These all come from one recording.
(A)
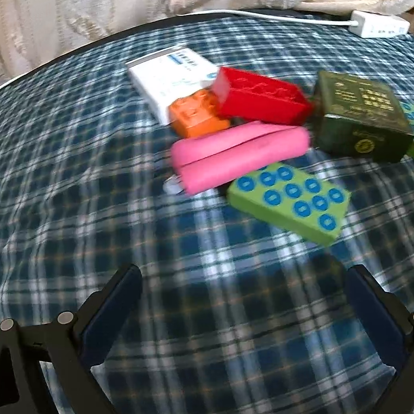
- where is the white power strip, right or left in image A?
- right
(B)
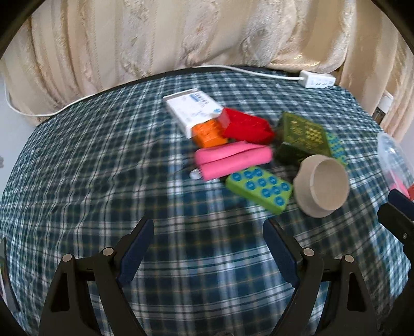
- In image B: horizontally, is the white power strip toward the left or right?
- right
